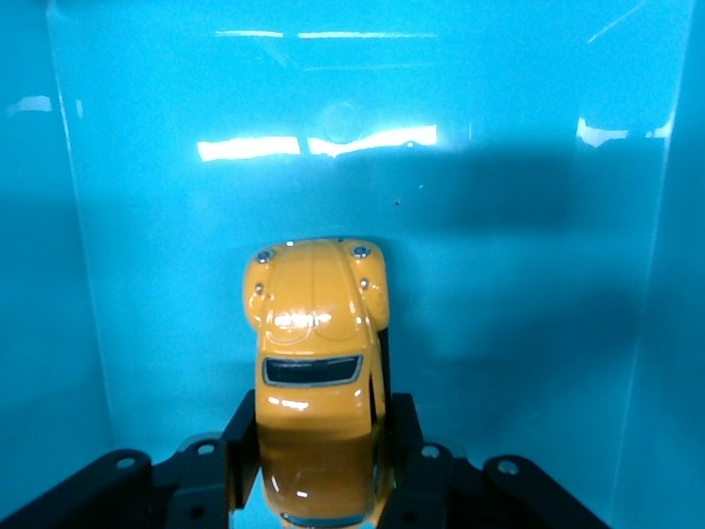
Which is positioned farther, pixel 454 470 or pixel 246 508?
pixel 246 508

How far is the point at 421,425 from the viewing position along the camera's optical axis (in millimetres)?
177

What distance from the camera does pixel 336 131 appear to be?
155 millimetres

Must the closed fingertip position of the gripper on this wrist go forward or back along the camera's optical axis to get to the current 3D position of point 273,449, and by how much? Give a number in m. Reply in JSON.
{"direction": "back", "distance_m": 0.041}

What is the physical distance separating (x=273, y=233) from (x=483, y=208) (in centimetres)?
7.9

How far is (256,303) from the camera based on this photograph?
0.431ft

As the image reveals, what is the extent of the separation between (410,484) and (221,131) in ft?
0.441

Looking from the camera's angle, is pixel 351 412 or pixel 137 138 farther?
pixel 137 138

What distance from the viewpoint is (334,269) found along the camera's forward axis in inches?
5.14

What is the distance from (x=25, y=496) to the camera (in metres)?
0.159

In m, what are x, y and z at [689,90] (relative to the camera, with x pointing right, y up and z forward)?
(0.105, 0.056, 0.134)

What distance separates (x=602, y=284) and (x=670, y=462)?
2.49 inches

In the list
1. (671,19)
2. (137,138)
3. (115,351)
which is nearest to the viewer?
(671,19)

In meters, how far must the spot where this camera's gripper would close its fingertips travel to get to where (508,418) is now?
0.072

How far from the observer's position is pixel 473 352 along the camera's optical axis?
167 mm

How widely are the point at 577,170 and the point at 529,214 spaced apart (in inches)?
0.84

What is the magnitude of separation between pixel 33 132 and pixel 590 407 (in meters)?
0.235

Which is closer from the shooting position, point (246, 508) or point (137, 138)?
point (137, 138)

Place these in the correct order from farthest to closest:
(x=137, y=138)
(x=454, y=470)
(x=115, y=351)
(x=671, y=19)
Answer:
(x=115, y=351)
(x=137, y=138)
(x=671, y=19)
(x=454, y=470)

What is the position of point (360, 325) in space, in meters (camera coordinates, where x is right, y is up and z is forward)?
(0.001, -0.017, 0.125)

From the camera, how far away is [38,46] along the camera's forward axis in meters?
0.156

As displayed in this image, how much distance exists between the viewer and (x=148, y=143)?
165mm

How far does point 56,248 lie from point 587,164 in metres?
0.201

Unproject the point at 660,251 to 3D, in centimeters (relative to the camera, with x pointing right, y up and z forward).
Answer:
(10.5, 0.6, 14.7)

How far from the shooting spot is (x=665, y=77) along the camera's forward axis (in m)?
0.136

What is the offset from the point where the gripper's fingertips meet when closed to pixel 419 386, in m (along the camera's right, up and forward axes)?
(0.036, 0.015, 0.009)

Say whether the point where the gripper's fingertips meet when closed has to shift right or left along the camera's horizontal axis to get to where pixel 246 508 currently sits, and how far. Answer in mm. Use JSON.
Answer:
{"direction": "left", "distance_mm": 42}
